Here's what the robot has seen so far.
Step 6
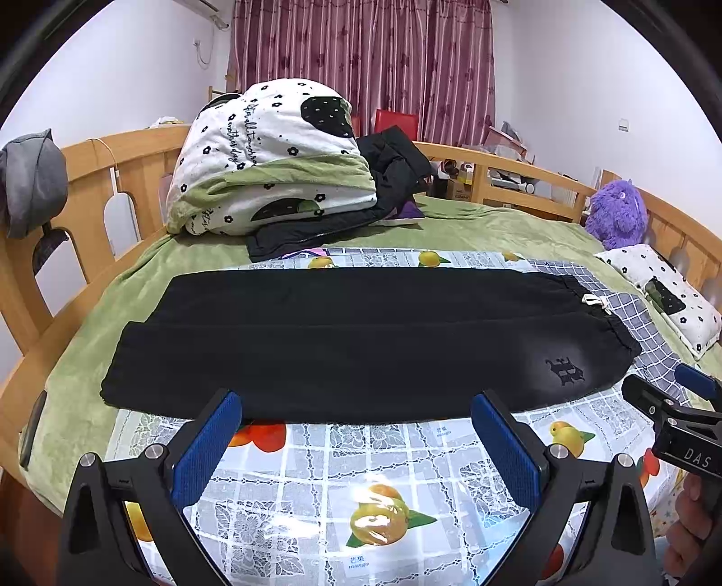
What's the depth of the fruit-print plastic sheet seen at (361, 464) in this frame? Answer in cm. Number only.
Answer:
24.8
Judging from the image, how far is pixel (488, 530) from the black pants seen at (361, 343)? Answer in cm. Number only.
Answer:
27.6
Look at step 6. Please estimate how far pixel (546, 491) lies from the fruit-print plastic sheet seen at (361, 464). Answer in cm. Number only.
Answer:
22.6
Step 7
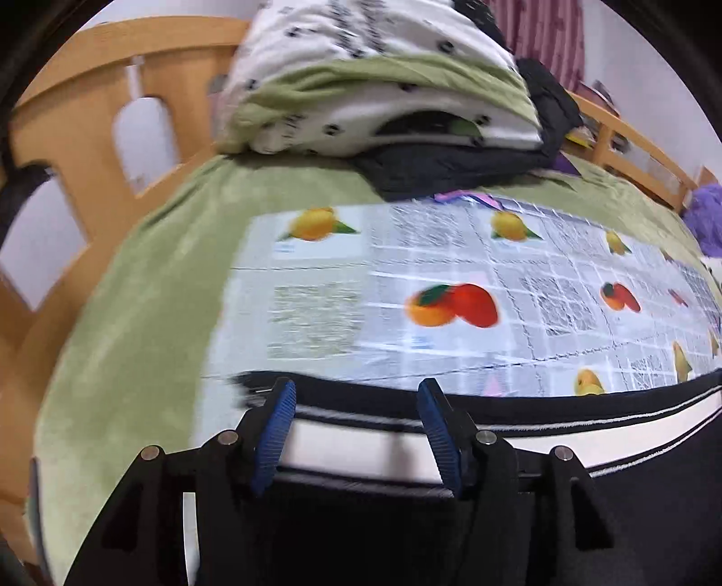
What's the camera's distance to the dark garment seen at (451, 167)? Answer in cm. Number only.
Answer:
36.8
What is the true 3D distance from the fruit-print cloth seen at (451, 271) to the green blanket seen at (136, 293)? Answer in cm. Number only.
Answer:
34.7
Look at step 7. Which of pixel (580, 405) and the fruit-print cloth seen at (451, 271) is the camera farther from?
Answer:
fruit-print cloth seen at (451, 271)
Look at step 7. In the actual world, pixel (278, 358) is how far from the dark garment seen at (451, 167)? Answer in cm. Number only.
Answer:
37.0
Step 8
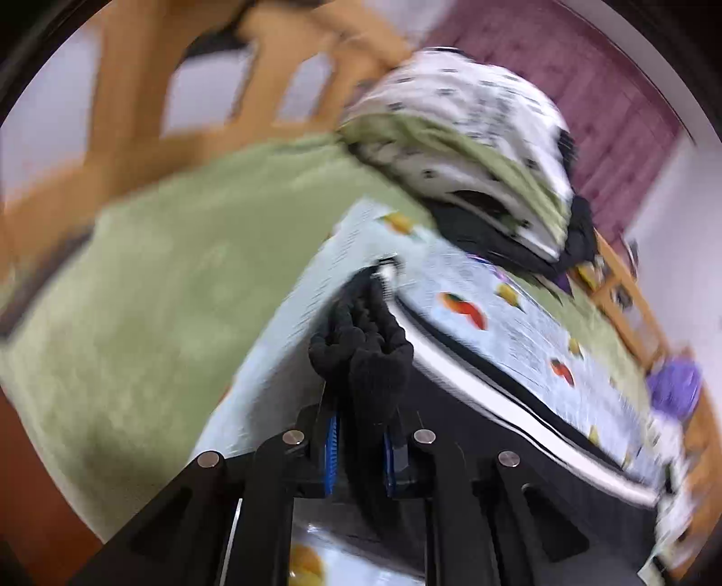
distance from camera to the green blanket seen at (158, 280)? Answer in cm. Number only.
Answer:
18.0
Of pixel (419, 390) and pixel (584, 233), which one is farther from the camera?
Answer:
pixel (584, 233)
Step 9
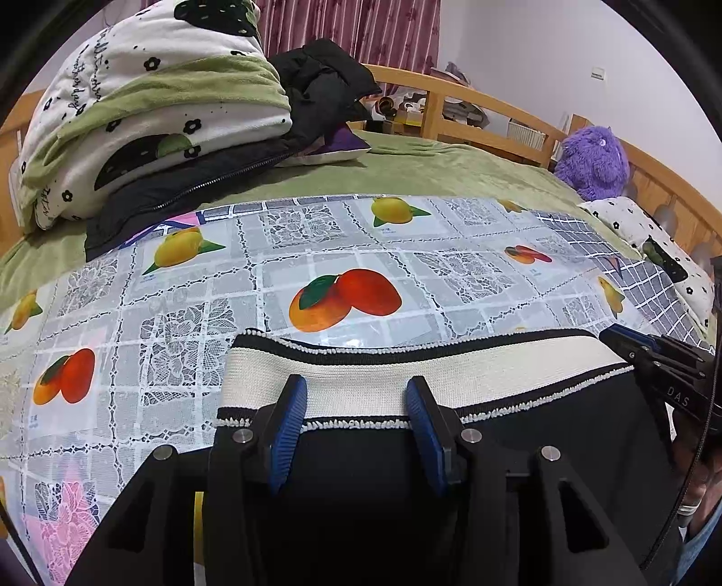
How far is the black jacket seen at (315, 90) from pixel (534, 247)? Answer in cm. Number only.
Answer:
45.7
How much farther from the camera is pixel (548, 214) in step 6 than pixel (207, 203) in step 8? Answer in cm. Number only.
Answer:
83.6
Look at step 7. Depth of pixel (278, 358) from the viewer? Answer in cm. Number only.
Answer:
20.1
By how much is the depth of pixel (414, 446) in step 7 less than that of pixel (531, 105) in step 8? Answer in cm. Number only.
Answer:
25.2
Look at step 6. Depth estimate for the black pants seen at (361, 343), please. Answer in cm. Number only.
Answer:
36.6
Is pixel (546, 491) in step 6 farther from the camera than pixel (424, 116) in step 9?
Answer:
nope
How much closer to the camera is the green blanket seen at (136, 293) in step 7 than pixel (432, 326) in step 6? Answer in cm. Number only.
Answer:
14.7
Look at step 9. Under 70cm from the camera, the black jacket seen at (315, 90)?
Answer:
yep
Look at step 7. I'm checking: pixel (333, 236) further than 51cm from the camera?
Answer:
nope
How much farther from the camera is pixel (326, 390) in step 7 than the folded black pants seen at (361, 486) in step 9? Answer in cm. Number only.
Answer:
8.5
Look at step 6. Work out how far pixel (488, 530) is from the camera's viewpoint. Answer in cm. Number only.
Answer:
17.9
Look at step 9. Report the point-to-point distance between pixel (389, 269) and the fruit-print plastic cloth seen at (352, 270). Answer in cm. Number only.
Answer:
3.2
